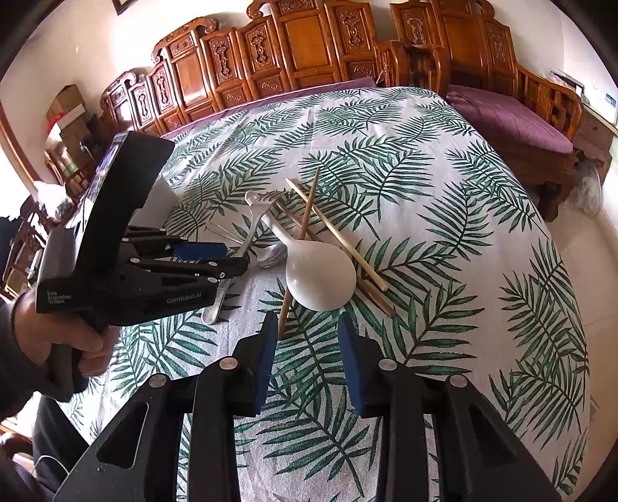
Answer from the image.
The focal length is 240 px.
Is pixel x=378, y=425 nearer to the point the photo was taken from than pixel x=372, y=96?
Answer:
Yes
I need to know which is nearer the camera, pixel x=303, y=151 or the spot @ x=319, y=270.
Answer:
the spot @ x=319, y=270
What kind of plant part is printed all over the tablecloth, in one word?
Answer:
Leaves
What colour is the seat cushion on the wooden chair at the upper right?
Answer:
Purple
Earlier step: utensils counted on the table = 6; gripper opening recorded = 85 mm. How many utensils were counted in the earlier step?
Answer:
The earlier step counted 6 utensils.
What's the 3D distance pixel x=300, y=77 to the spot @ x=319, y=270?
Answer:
approx 47.0 in
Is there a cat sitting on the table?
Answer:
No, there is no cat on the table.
